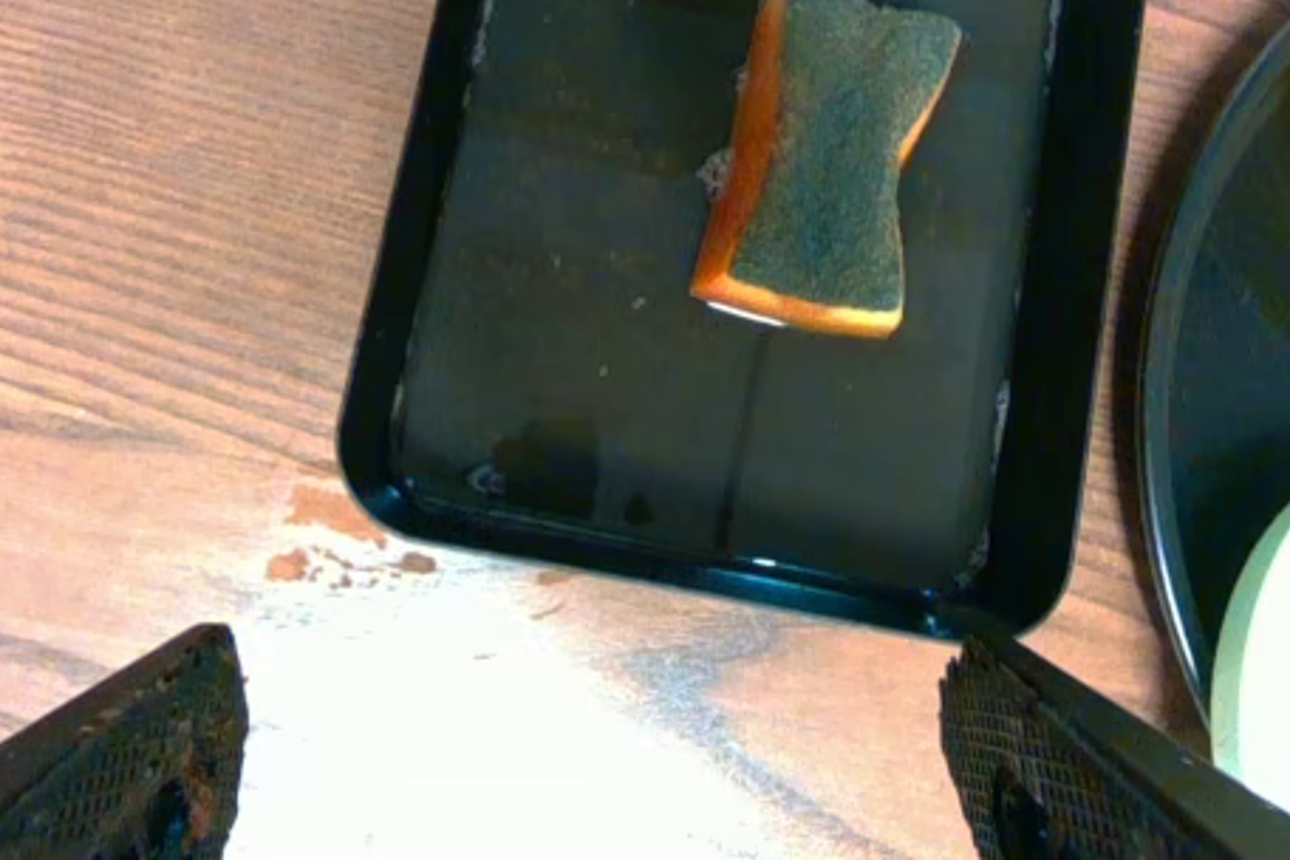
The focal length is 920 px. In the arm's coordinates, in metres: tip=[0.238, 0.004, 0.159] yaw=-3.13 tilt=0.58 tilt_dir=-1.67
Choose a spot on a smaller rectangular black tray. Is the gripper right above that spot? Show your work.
Smaller rectangular black tray: pixel (603, 431)
Spot straight below the gripper: (548, 545)
Gap right in the picture ≈ 0.015 m
Gap up in the picture ≈ 0.032 m
Picture right, in the arm's axes = (cos(yaw), sin(yaw)) = (cos(-3.13), sin(-3.13)) = (-1.000, -0.012)
Picture up, in the arm's axes = (-sin(yaw), cos(yaw)) = (0.012, -1.000)
Move = gap right × picture right + gap up × picture up = 0.015 × (-1.000, -0.012) + 0.032 × (0.012, -1.000) = (-0.015, -0.032) m
New position = tip + move = (0.238, 0.004) + (-0.015, -0.032) = (0.223, -0.028) m
Distance to move = √((-0.015)² + (-0.032)²) = 0.035 m
Lined up (within 0.02 m)? 0.035 ≥ 0.02, so no
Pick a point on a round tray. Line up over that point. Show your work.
Round tray: pixel (1288, 369)
Spot straight below the gripper: (548, 545)
Gap right in the picture ≈ 0.224 m
Gap up in the picture ≈ 0.052 m
Picture right, in the arm's axes = (cos(yaw), sin(yaw)) = (cos(-3.13), sin(-3.13)) = (-1.000, -0.012)
Picture up, in the arm's axes = (-sin(yaw), cos(yaw)) = (0.012, -1.000)
Move = gap right × picture right + gap up × picture up = 0.224 × (-1.000, -0.012) + 0.052 × (0.012, -1.000) = (-0.223, -0.055) m
New position = tip + move = (0.238, 0.004) + (-0.223, -0.055) = (0.015, -0.051) m
Distance to move = √((-0.223)² + (-0.055)²) = 0.230 m
Lined up before the move (within 0.02 m)? 0.230 ≥ 0.02, so no
